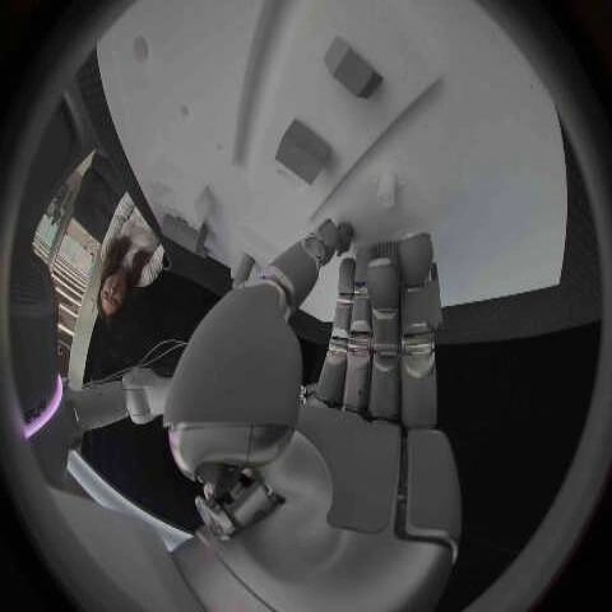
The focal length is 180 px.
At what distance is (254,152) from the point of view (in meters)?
0.095

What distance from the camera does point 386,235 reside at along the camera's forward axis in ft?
0.395

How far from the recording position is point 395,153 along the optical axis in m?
0.069

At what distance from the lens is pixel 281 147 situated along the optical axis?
64 mm

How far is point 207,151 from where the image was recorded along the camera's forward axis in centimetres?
9.4

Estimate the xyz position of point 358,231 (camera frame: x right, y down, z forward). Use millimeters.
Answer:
(40, -48, 129)

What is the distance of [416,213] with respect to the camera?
0.308ft

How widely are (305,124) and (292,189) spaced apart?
42mm

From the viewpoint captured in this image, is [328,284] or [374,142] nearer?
[374,142]

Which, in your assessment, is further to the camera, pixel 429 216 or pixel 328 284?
pixel 328 284

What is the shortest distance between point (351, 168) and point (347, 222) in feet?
0.136

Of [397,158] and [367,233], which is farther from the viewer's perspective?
[367,233]

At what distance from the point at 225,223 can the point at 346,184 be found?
14.7cm

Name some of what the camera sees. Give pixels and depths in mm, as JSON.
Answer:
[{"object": "peg", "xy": [386, 190], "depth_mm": 77}]

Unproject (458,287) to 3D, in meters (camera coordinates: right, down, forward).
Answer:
(0.145, -0.016, 0.131)

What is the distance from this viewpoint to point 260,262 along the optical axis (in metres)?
0.204

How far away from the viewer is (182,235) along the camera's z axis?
185 millimetres

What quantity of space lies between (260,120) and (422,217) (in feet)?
0.367
